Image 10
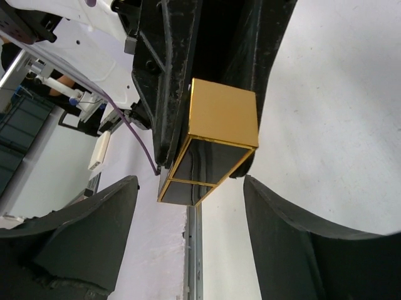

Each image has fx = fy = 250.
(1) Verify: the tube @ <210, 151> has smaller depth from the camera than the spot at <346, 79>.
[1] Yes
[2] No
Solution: [1]
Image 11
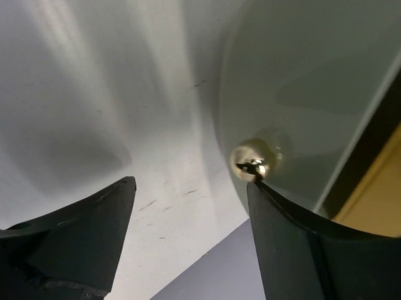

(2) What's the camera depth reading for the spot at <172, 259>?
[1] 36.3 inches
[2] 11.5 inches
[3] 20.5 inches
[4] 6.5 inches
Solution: [2]
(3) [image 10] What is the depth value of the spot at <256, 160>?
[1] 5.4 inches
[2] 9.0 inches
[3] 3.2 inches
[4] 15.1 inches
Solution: [4]
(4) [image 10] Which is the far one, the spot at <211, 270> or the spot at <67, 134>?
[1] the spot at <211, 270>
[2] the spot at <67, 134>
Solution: [2]
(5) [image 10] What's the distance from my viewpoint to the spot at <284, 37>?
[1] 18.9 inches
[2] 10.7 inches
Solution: [1]
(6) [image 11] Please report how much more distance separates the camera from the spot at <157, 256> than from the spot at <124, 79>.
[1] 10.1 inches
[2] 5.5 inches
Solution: [2]
